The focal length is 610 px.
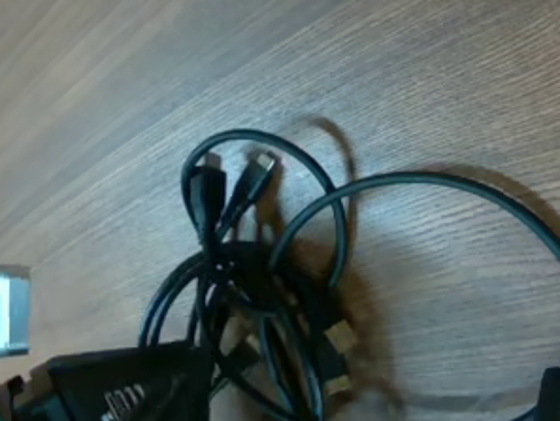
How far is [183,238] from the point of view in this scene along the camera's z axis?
38.8 centimetres

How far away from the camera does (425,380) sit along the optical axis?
290mm

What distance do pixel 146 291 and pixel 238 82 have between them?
0.162 metres

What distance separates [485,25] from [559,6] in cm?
2.9

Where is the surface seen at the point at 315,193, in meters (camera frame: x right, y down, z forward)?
(0.018, -0.009, 0.320)

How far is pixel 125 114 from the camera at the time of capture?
1.369 ft

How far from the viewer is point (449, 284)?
27.8cm

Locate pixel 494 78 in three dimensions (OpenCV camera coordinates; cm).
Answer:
(9.0, -5.5, 25.6)

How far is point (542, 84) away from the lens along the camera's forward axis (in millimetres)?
245

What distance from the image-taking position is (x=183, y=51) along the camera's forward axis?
374 mm

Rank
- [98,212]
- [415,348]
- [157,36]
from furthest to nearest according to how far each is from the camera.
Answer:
[98,212] → [157,36] → [415,348]

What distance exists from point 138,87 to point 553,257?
10.90 inches

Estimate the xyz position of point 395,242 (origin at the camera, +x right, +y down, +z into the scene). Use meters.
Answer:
(0.054, 0.015, 0.294)

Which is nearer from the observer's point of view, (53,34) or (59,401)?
(59,401)

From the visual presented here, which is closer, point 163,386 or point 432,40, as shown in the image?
point 432,40

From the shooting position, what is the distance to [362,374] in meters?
0.312

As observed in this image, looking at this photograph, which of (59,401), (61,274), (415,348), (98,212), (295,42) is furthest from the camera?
(61,274)

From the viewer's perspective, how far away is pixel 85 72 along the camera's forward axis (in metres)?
0.443

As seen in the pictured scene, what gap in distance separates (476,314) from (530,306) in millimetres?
24

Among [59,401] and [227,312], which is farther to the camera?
[227,312]

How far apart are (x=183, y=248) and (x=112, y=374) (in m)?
0.114

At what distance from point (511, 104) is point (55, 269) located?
0.377 m

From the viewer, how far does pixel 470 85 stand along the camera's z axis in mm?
263
